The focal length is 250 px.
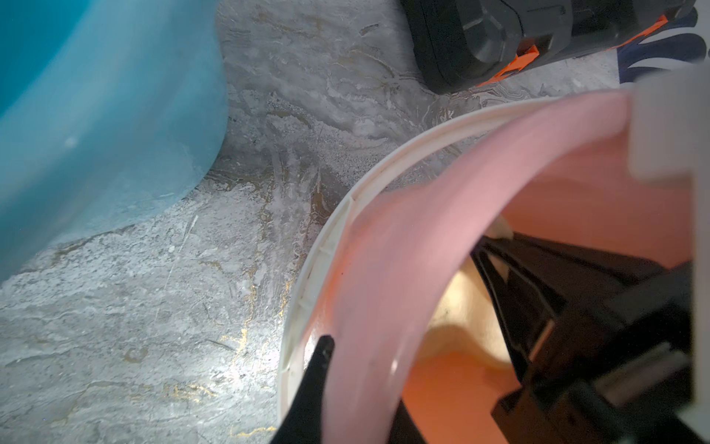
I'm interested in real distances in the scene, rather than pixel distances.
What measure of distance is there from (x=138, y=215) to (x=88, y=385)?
0.118m

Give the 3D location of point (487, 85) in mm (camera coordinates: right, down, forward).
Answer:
(157, -136, 285)

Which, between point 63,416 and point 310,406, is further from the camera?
point 63,416

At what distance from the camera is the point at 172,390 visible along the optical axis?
0.632 feet

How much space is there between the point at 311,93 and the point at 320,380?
0.213 meters

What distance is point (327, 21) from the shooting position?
229mm

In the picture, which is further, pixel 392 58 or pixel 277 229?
pixel 392 58

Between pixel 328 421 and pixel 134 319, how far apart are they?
20.1cm

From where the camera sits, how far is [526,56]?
22.3cm

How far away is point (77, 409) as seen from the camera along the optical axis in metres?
0.176

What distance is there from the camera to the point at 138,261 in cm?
18.7

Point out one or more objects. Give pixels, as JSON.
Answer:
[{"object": "white handle", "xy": [345, 215]}]

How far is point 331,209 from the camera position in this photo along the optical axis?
23.1cm

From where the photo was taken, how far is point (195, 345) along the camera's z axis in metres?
0.198

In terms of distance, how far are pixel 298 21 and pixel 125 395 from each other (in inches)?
12.29

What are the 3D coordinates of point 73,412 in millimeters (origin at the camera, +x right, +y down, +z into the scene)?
(-195, 132, 175)

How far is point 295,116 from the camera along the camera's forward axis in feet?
0.724

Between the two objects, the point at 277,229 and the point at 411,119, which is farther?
the point at 411,119
